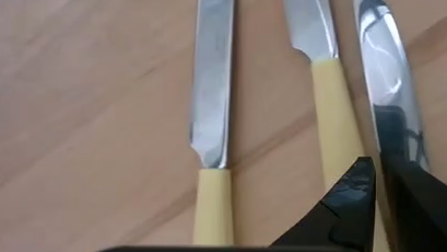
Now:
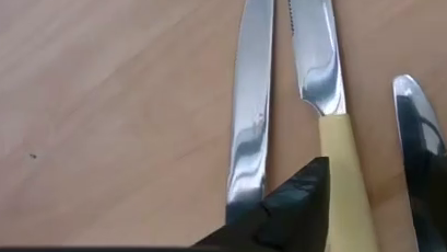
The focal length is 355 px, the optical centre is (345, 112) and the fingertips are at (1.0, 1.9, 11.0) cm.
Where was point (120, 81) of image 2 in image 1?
[86, 2]
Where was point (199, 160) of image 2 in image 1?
[161, 81]
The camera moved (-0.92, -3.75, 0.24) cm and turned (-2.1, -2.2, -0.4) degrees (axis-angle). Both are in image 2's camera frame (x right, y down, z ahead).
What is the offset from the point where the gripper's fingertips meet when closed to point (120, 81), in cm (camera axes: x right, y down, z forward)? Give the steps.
Match in image 1: (86, 2)
Lens distortion: small
Without the rotation = (86, 2) rotated by (2.1, 2.2, 0.4) degrees = (104, -11)
Parallax in y = -11 - 81 = -92 px
Pixels from centre = -11 - 112 = -123 px
Depth = (focal length * move down - pixels from centre * move ahead) / parallax = (355 * (-3.75) - (-123) * 0.24) / (-92) = (-1331.25 - (-29.52)) / (-92) = -1301.73 / (-92) = 14.1 cm
Right of the camera = (x - centre x) * depth / focal length = (120 - 345) * 14.1 / 355 = -8.9 cm
Down from the camera = (y - centre y) * depth / focal length = (81 - 112) * 14.1 / 355 = -1.2 cm
From the fingertips = (right, down, depth) - fingertips = (-8.9, -1.2, 14.1) - (1.0, 1.9, 11.0) = (-9.9, -3.1, 3.1) cm
Between the fingers? no
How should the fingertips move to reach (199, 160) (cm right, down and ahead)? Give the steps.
Match in image 1: (161, 81)
Lens distortion: small
Without the rotation = (161, 81) rotated by (2.1, 2.2, 0.4) degrees = (178, 67)
Parallax in y = 67 - 160 = -93 px
Pixels from centre = 67 - 112 = -45 px
Depth = (focal length * move down - pixels from centre * move ahead) / parallax = (355 * (-3.75) - (-45) * 0.24) / (-93) = (-1331.25 - (-10.8)) / (-93) = -1320.45 / (-93) = 14.2 cm
Right of the camera = (x - centre x) * depth / focal length = (199 - 345) * 14.2 / 355 = -5.8 cm
Down from the camera = (y - centre y) * depth / focal length = (160 - 112) * 14.2 / 355 = 1.9 cm
From the fingertips = (right, down, depth) - fingertips = (-5.8, 1.9, 14.2) - (1.0, 1.9, 11.0) = (-6.8, 0.0, 3.2) cm
Between the fingers? no
